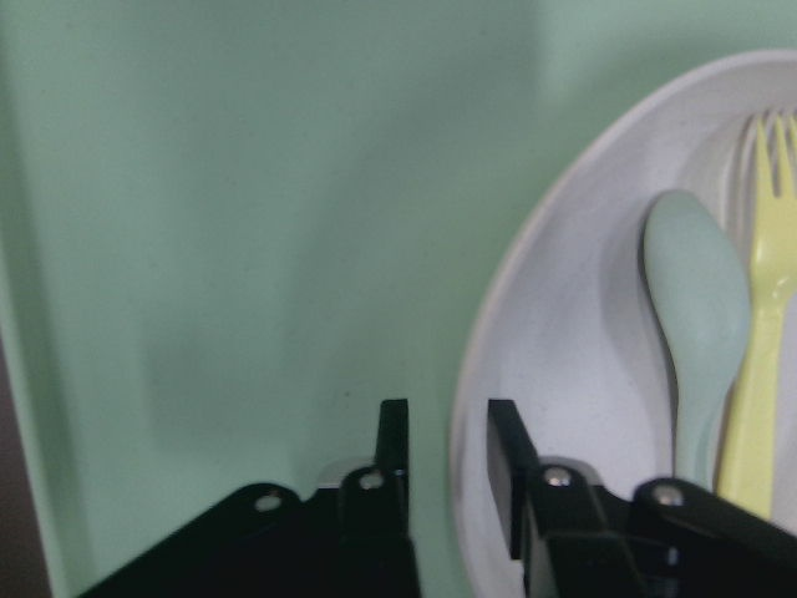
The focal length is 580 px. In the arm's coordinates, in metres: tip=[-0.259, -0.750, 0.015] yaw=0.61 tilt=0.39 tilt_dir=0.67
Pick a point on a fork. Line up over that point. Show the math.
Fork: at (745, 479)
Where the gripper would land: (450, 438)
Error right in the image: about 0.114 m
Error up in the image: about -0.036 m
Image right, in the arm's axes = (cos(yaw), sin(yaw)) = (cos(0.61), sin(0.61)) = (0.820, 0.573)
Image up, in the arm's axes = (-sin(yaw), cos(yaw)) = (-0.573, 0.820)
Move = error right * image right + error up * image up = 0.114 * (0.820, 0.573) + (-0.036) * (-0.573, 0.820) = (0.114, 0.036) m
New position = tip + move = (-0.259, -0.750) + (0.114, 0.036) = (-0.145, -0.714) m
Length of the move = sqrt(0.114^2 + 0.036^2) = 0.120 m
Already lined up (within 0.02 m)? 0.120 >= 0.02, so no
